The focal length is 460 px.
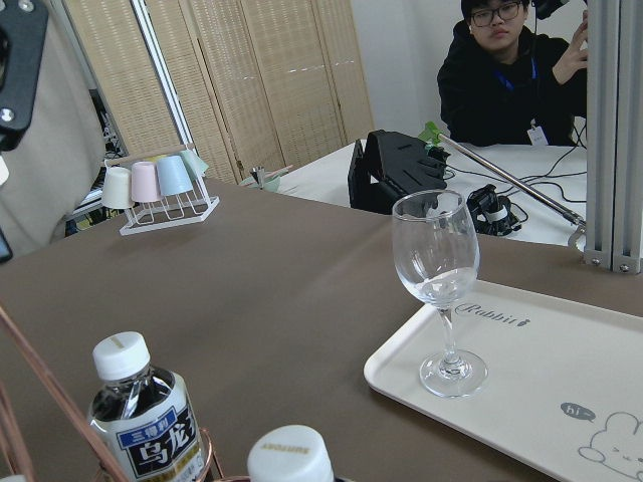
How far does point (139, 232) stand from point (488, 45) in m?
1.13

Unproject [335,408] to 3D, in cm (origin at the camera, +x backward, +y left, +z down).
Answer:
(-48.5, -1.3, 17.6)

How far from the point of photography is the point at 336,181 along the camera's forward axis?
4.799 ft

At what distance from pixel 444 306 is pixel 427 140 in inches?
42.22

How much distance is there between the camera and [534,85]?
1422 mm

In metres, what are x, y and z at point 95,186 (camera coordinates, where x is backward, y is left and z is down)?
(-1.901, 0.928, -0.218)

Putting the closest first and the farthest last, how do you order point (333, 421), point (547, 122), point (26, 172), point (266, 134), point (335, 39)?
point (333, 421) < point (547, 122) < point (26, 172) < point (266, 134) < point (335, 39)

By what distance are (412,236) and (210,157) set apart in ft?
5.48

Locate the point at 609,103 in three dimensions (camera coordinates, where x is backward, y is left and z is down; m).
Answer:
(-0.499, -0.309, -0.146)

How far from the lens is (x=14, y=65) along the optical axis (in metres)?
0.17

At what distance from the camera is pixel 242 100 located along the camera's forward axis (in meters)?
2.06

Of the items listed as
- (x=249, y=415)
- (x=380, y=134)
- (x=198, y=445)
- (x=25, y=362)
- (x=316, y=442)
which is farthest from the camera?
(x=380, y=134)

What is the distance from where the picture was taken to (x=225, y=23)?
77.07 inches

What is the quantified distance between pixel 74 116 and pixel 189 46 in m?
0.52

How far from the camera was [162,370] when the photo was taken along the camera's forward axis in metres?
0.30

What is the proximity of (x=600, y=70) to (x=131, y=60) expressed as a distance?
1.70m

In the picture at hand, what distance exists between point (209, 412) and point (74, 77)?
1737 mm

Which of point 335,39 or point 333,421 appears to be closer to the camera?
point 333,421

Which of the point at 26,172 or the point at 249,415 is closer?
the point at 249,415

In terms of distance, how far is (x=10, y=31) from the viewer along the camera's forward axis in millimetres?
175

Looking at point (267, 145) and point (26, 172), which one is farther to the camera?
point (267, 145)

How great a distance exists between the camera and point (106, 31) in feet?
5.54

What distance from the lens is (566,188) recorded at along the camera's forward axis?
1.06 m
